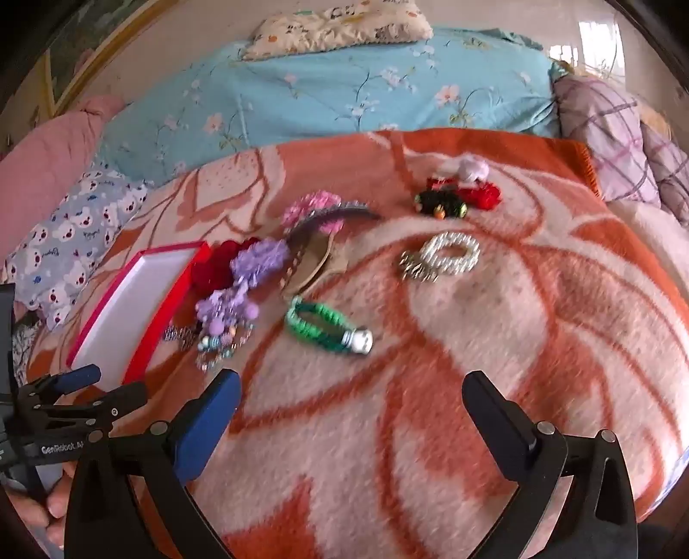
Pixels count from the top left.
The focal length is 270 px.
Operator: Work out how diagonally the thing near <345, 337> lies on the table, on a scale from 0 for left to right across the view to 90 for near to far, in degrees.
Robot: 35
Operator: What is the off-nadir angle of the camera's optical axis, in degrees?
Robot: 52
